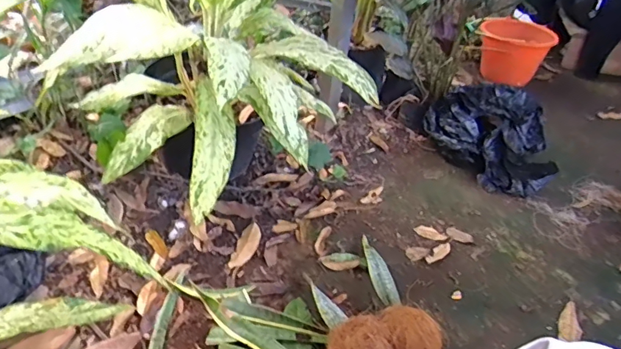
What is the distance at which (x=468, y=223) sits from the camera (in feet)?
3.85

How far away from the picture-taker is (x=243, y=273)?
105.1 centimetres

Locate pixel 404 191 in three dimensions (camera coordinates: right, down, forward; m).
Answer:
(0.253, 0.045, 1.287)

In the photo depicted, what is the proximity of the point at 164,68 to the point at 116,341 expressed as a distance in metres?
0.57

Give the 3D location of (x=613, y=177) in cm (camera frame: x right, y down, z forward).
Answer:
(83.7, 0.9, 132.3)

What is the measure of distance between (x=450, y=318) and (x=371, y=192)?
39.9 cm

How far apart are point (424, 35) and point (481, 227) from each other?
0.64 m

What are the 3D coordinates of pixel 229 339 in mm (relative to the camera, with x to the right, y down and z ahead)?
(-151, 306, 890)

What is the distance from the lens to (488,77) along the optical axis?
1.94 metres

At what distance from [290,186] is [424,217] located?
0.35 m

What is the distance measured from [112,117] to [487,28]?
4.213 ft

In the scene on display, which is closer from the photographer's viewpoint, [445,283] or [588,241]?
[445,283]

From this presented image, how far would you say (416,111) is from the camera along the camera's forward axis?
4.680 ft

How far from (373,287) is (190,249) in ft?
1.35

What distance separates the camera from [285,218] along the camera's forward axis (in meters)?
1.19

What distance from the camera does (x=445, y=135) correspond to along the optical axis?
4.445 feet

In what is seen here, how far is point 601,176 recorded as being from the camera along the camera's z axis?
131.7cm

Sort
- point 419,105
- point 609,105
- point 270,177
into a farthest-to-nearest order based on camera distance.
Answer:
point 609,105 > point 419,105 > point 270,177

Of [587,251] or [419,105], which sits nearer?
[587,251]

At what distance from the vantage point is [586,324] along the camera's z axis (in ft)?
3.08

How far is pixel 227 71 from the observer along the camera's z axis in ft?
2.42

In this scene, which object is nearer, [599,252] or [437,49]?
[599,252]

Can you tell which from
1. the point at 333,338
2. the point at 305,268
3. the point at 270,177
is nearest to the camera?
the point at 333,338
